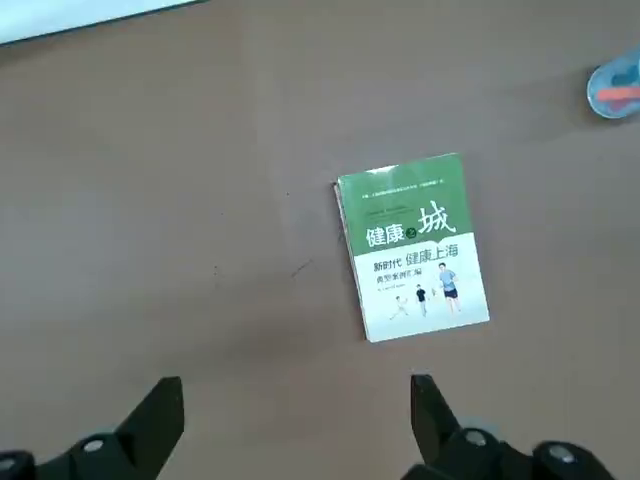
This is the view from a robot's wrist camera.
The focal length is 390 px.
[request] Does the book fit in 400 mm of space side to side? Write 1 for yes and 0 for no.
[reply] 1
